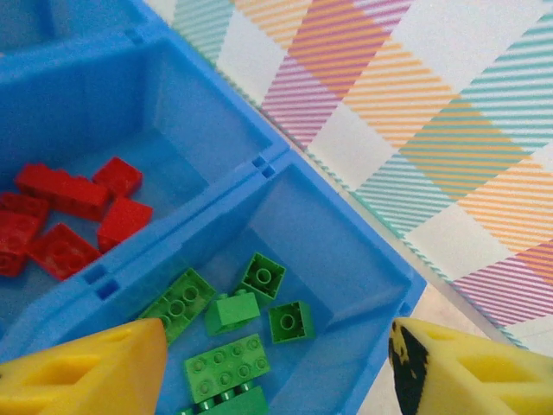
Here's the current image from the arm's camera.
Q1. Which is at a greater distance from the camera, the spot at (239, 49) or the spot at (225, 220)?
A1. Farther: the spot at (239, 49)

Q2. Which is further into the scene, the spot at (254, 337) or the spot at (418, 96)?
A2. It would be the spot at (418, 96).

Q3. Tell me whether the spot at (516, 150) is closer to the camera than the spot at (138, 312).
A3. nope

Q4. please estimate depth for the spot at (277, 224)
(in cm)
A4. 31.8 cm.

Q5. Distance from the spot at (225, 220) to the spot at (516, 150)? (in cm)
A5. 28.5 cm or so.

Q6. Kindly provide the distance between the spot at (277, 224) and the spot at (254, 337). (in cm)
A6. Roughly 10.1 cm.

